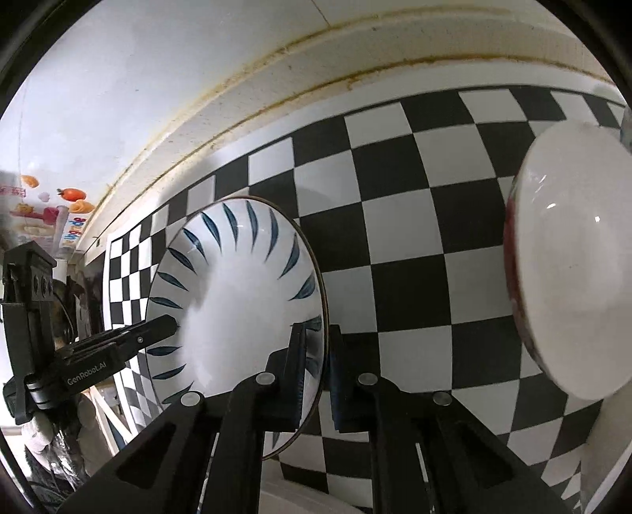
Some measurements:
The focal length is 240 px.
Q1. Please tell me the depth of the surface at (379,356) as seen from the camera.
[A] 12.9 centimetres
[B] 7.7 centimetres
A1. A

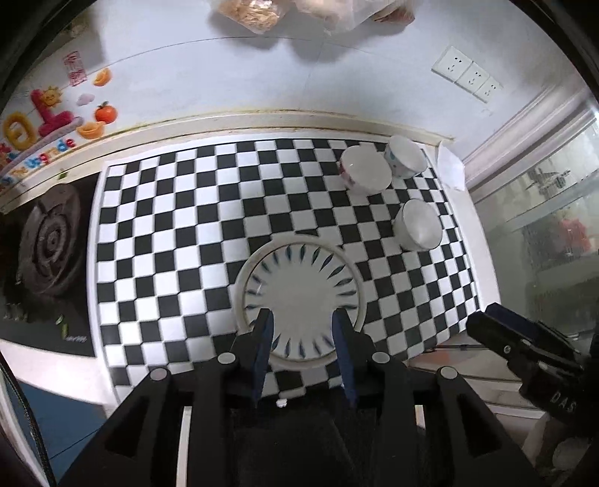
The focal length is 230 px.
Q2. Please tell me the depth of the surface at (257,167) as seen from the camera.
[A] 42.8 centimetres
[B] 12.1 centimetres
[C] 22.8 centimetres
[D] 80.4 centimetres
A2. A

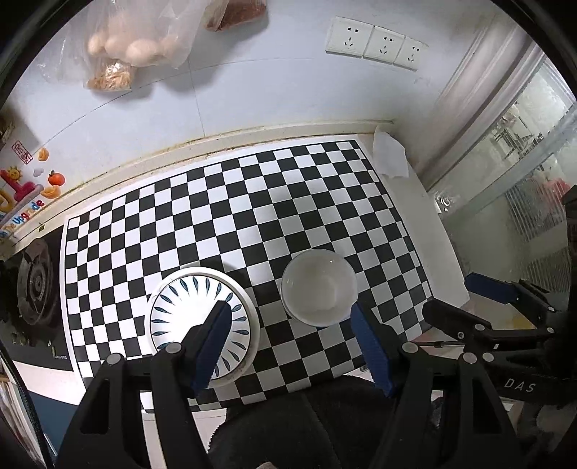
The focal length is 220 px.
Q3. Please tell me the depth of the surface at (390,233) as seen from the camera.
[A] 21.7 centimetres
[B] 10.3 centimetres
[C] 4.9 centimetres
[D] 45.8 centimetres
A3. D

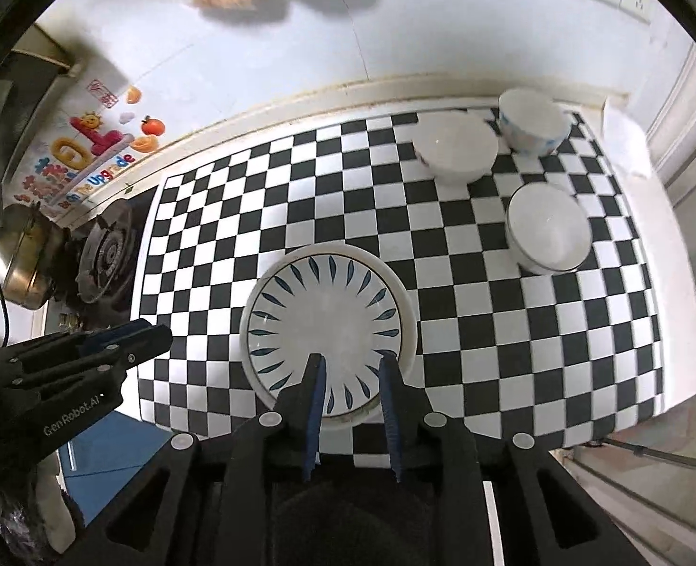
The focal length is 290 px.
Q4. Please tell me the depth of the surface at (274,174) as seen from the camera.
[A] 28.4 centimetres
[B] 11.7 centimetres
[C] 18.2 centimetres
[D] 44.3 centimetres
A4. D

